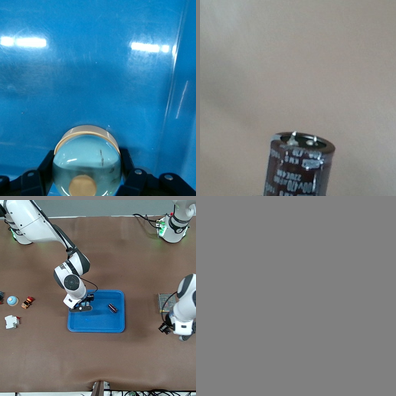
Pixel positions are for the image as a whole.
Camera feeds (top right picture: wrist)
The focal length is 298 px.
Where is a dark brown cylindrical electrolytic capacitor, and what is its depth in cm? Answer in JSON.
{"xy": [296, 189], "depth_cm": 12.5}
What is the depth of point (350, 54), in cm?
27.8
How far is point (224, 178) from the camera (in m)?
0.283
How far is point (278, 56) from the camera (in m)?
0.273
